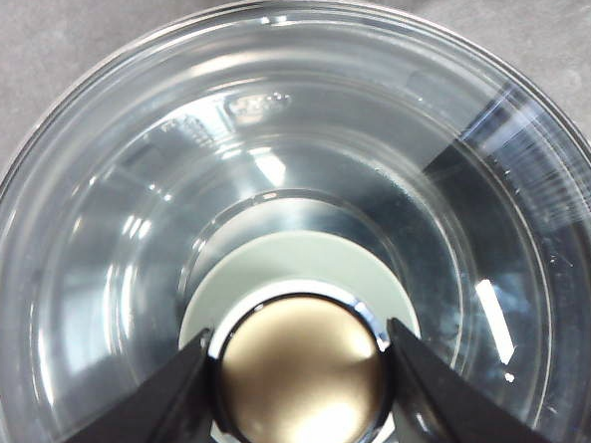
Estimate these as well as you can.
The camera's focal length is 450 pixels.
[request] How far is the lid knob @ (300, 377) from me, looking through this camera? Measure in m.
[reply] Roughly 0.110 metres from the viewpoint.
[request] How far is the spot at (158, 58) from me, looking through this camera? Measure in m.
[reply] Roughly 0.179 metres from the viewpoint.
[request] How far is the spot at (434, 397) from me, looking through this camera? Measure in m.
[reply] Roughly 0.083 metres from the viewpoint.
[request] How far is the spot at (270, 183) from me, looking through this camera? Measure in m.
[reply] Roughly 0.267 metres from the viewpoint.
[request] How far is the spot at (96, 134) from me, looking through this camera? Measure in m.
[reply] Roughly 0.184 metres from the viewpoint.
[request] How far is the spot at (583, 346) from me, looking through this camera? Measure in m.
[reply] Roughly 0.180 metres from the viewpoint.
